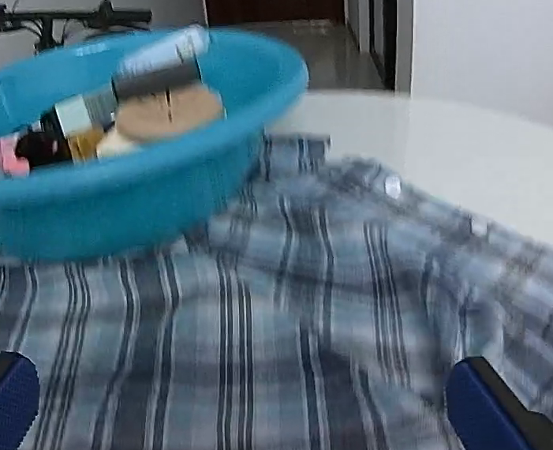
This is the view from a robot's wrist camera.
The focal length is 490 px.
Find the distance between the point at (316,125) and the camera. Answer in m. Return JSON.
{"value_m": 0.501}
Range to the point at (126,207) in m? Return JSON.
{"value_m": 0.279}
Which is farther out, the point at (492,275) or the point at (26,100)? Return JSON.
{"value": "point at (26,100)"}
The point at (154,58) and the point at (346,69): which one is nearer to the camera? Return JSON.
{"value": "point at (154,58)"}
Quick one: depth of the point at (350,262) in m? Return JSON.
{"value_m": 0.308}
